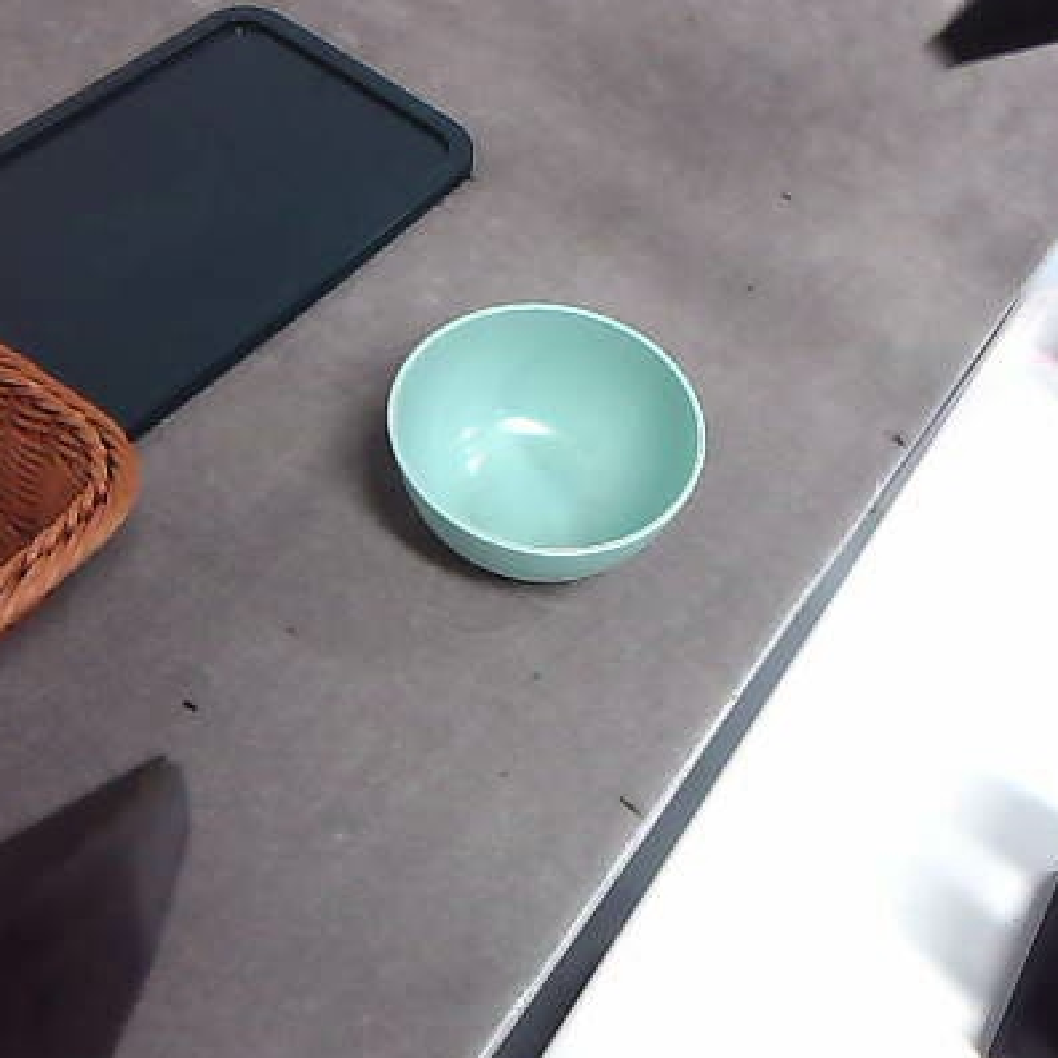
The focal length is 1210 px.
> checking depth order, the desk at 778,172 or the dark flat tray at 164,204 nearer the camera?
the dark flat tray
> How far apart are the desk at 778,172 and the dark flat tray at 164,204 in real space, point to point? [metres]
0.306 metres
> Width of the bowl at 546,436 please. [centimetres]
12.2 centimetres
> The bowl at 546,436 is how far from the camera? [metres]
0.514 metres
